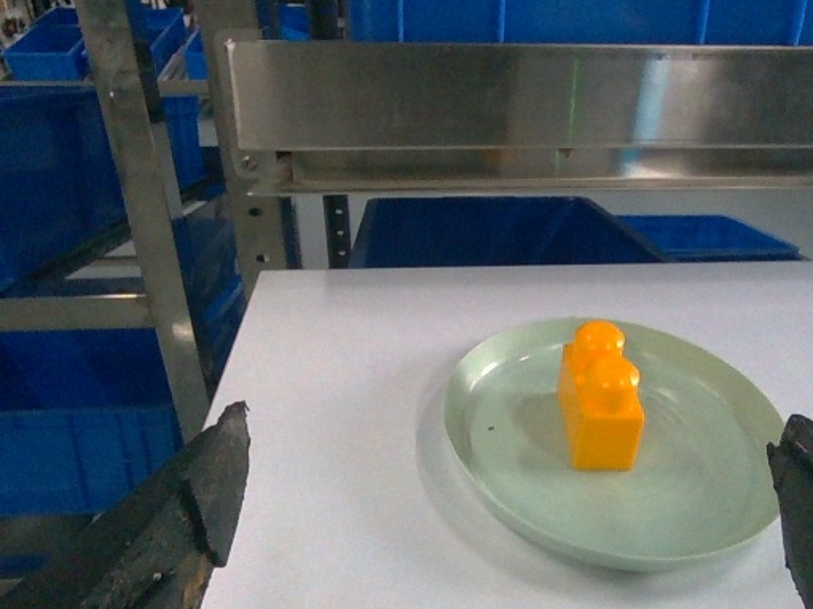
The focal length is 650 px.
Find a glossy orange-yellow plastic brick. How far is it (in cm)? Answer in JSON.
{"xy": [603, 413], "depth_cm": 31.4}
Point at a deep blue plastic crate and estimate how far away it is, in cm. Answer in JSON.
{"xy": [101, 421], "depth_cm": 82.4}
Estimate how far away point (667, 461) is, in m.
0.331
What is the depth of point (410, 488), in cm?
31.8
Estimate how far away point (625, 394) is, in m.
0.310
